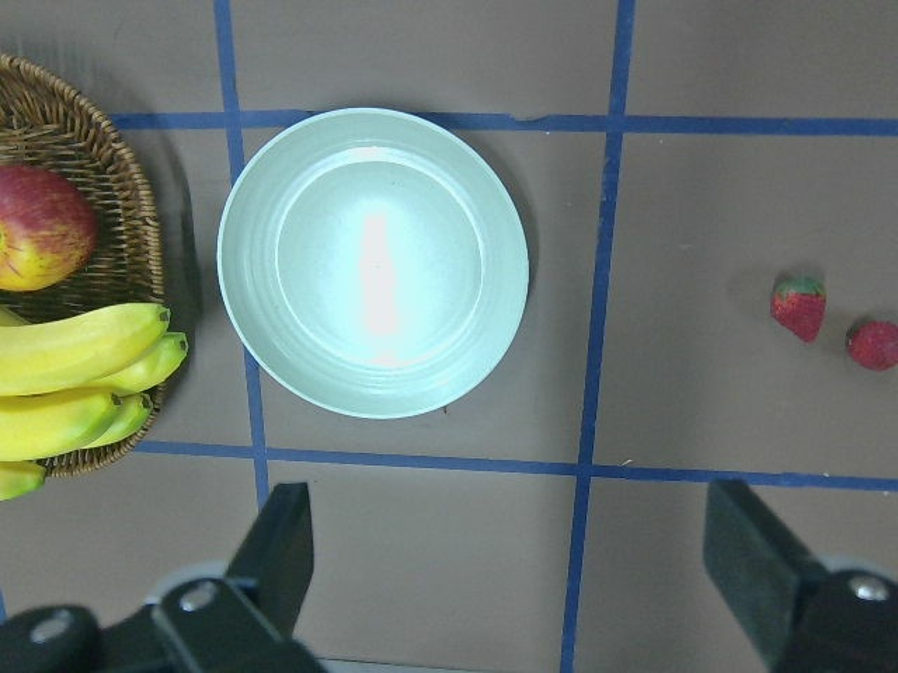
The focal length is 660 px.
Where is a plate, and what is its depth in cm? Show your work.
Position in the image: (375, 269)
Endpoints: (218, 263), (528, 263)
Apparent size = 528 − 218 = 310 px
Physical size ≈ 19.5 cm
Depth = focal length × physical size ÷ apparent size = 660 × 19.5 ÷ 310 = 41.5 cm
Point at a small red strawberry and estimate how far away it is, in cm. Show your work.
Position in the image: (800, 297)
Endpoints: (788, 328), (812, 279)
Apparent size = √((812 − 788)² + (328 − 279)²) = 55 px
Physical size ≈ 3.3 cm
Depth = focal length × physical size ÷ apparent size = 660 × 3.3 ÷ 55 = 39.6 cm
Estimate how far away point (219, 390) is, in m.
0.475
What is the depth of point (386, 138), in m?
0.395
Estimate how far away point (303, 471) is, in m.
0.490
